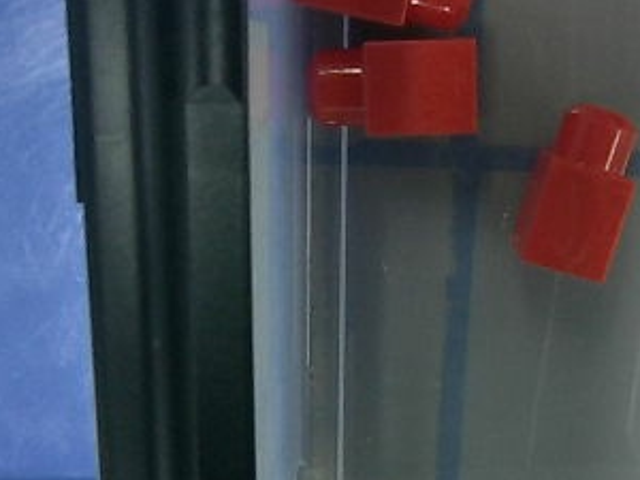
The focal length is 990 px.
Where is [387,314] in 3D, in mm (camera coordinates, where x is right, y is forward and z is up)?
(26, 382, -29)

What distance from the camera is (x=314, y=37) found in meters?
0.346

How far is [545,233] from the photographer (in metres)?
0.333

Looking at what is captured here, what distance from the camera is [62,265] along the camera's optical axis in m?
0.385

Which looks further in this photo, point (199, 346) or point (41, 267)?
point (41, 267)

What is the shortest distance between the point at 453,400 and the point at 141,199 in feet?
0.719

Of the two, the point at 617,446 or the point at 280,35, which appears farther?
the point at 617,446

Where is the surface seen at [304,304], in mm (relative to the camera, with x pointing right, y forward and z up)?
(-6, 382, -25)

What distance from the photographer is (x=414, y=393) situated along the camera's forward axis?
388 millimetres

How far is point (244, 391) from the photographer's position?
8.36 inches

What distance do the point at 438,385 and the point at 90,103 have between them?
0.743ft

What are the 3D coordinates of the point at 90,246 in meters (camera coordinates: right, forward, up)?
(-0.045, 0.202, -0.001)

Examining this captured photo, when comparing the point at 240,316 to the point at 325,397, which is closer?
the point at 240,316

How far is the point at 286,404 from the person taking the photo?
0.382m

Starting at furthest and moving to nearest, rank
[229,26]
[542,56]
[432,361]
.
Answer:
[432,361], [542,56], [229,26]

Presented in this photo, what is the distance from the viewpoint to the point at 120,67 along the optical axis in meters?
0.195

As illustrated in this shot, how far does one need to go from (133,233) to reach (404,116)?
148 mm

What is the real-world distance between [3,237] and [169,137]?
0.205m

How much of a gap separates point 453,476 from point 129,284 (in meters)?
0.229

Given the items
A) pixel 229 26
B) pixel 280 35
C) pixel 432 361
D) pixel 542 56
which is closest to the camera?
pixel 229 26

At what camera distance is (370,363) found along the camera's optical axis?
0.386 m

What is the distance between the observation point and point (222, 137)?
0.667 ft

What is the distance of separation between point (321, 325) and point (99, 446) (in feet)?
0.586
